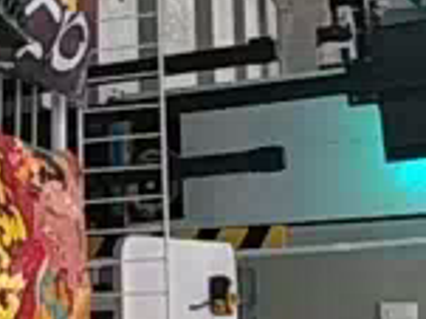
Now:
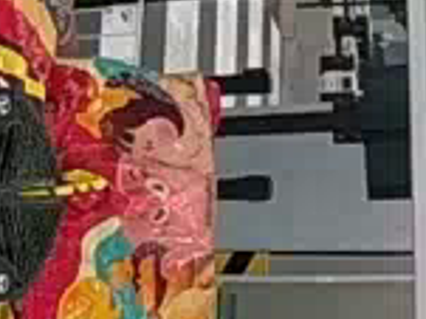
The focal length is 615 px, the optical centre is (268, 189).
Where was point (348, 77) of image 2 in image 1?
[346, 48]
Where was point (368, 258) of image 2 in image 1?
[385, 223]
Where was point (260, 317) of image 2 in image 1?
[282, 290]
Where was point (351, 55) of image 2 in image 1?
[347, 24]
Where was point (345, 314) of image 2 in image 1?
[368, 281]
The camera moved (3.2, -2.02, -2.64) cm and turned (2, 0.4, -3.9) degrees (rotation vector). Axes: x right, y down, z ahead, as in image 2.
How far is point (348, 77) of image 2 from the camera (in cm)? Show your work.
Same point in image 1: (346, 48)
Lens distortion: small
Without the rotation = (346, 48) rotated by (-2, -0.4, 3.9) degrees = (350, 76)
Disparity in x = 350 − 348 = 2 px, too small to triangulate
Estimated depth ≈ 930.0 cm
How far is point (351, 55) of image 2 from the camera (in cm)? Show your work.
Same point in image 1: (347, 24)
Lens distortion: small
Without the rotation = (347, 24) rotated by (-2, -0.4, 3.9) degrees = (352, 52)
Disparity in y = 52 − 55 = -3 px, too small to triangulate
Estimated depth ≈ 929.1 cm
